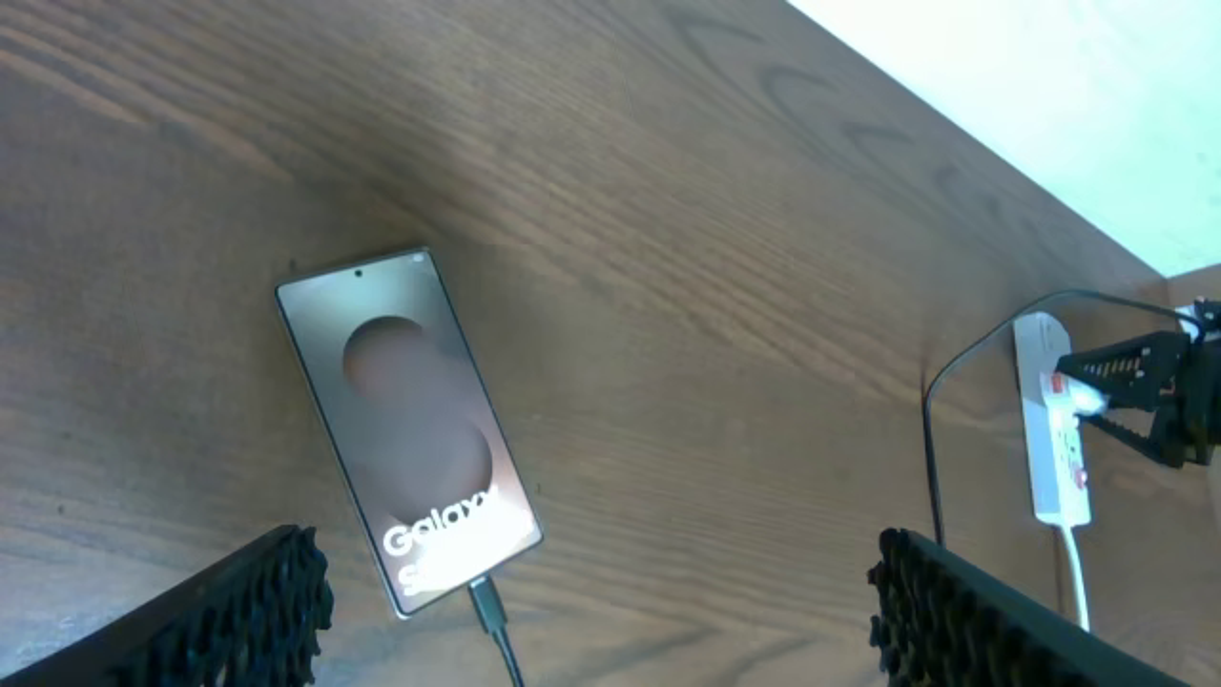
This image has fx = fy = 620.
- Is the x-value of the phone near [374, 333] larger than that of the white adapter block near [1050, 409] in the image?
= no
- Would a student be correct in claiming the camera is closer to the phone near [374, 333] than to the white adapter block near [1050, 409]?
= yes
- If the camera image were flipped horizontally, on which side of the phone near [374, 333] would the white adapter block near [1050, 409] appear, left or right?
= left
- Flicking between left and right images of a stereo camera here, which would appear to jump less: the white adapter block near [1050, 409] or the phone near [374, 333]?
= the white adapter block
